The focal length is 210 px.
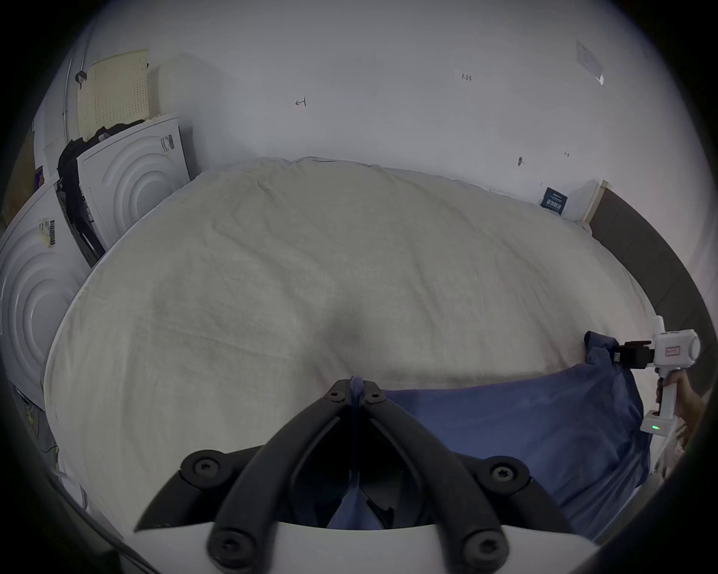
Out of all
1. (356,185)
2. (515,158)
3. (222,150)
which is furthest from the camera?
(222,150)

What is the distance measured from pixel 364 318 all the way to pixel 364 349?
0.04 metres

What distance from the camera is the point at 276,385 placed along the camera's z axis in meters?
0.19

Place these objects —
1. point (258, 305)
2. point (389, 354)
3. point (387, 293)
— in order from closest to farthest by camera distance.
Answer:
point (389, 354) < point (258, 305) < point (387, 293)

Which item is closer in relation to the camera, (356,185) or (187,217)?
(187,217)

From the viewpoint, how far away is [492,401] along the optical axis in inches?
7.33

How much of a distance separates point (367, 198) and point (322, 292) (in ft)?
1.04

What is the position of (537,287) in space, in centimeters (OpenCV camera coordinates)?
(35.2, -0.2, 32.4)

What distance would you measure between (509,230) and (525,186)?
59.9 cm

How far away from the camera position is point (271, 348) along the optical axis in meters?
0.22

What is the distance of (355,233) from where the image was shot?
37.5cm

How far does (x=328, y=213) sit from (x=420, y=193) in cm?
30.7

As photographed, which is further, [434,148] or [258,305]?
[434,148]

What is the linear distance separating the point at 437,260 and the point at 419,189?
358mm

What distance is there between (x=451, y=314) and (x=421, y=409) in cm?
13.5

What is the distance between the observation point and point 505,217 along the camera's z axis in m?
0.54

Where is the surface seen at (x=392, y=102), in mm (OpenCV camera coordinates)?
(129, -726, 618)

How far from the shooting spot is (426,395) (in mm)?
191

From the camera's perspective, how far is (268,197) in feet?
1.54

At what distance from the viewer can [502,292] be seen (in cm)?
30.4

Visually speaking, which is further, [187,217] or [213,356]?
[187,217]

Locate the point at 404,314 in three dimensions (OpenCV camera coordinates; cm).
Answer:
(5.7, 3.3, 26.0)

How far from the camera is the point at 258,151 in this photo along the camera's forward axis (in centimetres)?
79.3
